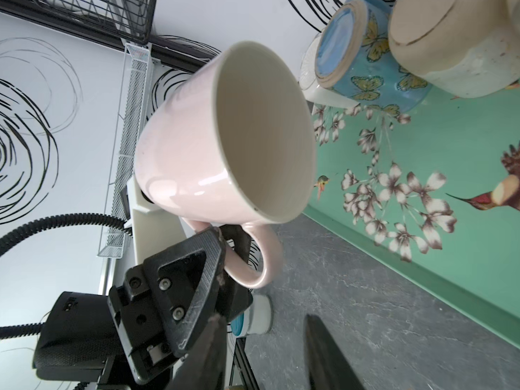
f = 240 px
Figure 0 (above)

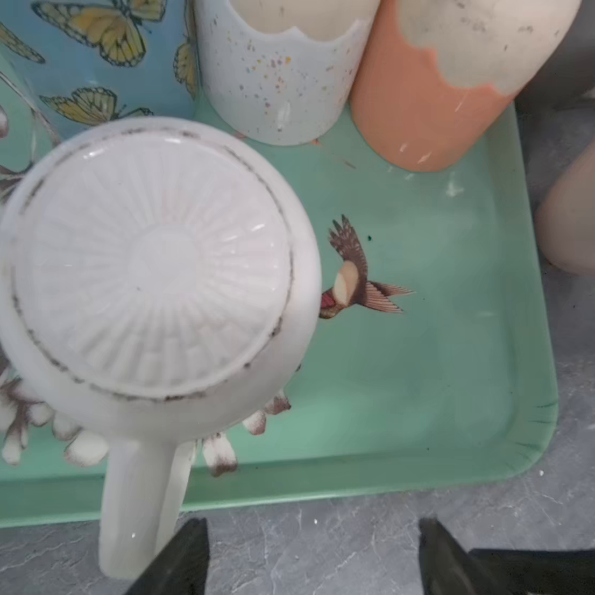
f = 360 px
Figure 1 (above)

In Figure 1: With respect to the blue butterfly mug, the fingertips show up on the right side of the frame.
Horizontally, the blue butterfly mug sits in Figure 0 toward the right.
